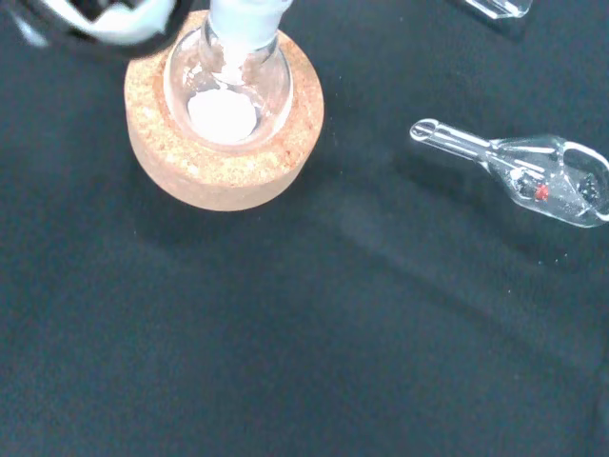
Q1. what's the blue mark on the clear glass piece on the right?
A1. the mark is red, not blue

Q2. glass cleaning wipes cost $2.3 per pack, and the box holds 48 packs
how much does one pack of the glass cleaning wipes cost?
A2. one pack costs $2.3.

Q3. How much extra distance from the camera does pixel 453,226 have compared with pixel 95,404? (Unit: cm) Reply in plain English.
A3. I'd say 6.1 centimetres.

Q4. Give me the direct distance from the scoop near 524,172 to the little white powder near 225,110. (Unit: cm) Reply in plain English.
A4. 14.1 centimetres

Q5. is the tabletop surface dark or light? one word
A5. dark

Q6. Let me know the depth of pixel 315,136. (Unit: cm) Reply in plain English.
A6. It's roughly 23.6 centimetres from the lens.

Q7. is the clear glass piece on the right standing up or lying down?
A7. it's lying down on its side.

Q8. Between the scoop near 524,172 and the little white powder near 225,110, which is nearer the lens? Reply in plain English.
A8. Pretty sure it's the little white powder.

